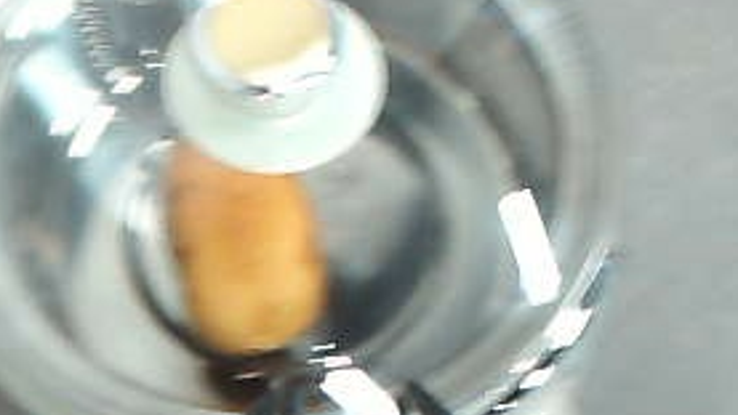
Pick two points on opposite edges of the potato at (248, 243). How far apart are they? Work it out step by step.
True size ~ 5.4 cm
Endpoints: (176, 260), (316, 229)
Size in pixels = sqrt((316 - 176)**2 + (260 - 229)**2) = 143 px
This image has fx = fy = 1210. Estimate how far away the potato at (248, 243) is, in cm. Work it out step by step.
Depth = focal length * true size / size in pixels = 1210 * 5.4 / 143 = 45.7 cm
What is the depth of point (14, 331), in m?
0.390
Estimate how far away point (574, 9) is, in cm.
45.0
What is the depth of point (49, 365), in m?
0.383
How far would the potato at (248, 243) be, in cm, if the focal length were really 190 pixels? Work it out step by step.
Depth = focal length * true size / size in pixels = 190 * 5.4 / 143 = 7.2 cm
